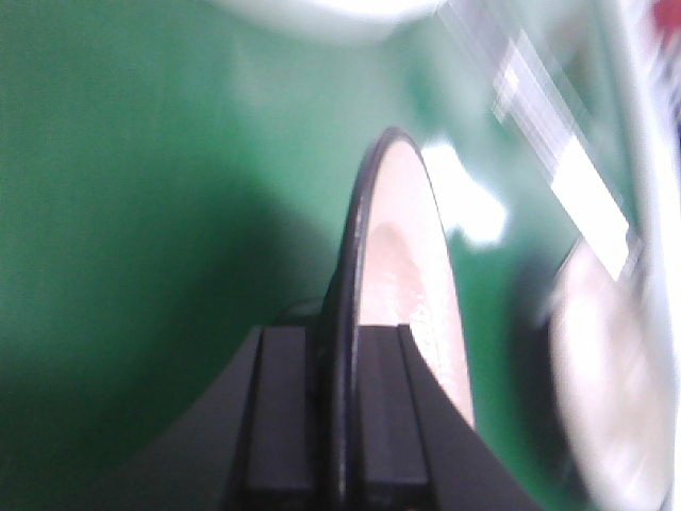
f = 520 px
(1) Find the depth of the point at (291,111).
Solution: 12.0 inches.
(2) Depth check: which is nearer the camera, the point at (18,290) or the point at (158,347)?
Solution: The point at (18,290).
(3) What is the depth value of the point at (298,322)?
Solution: 9.9 inches.
(4) What distance separates the point at (87,389) from the camera?
Solution: 7.5 inches.
